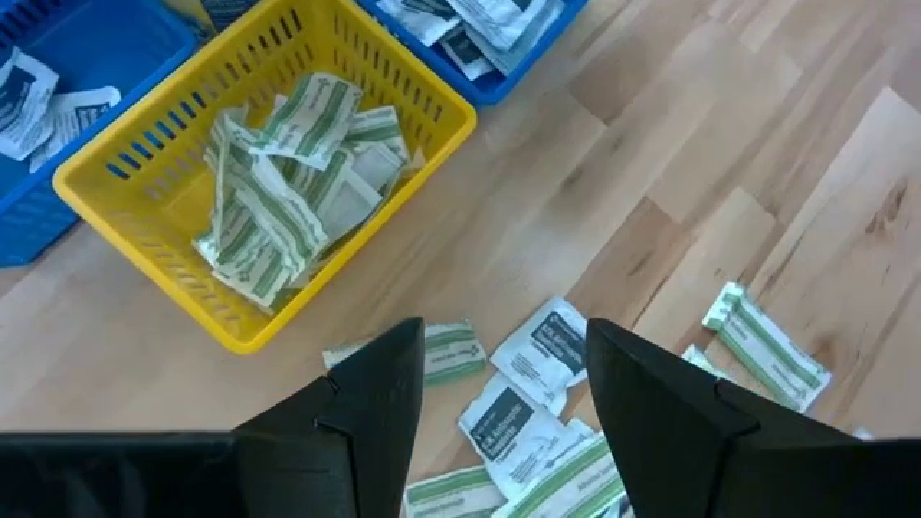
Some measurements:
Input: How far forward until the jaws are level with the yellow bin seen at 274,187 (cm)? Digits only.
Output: 12.1
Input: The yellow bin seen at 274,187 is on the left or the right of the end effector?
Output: left
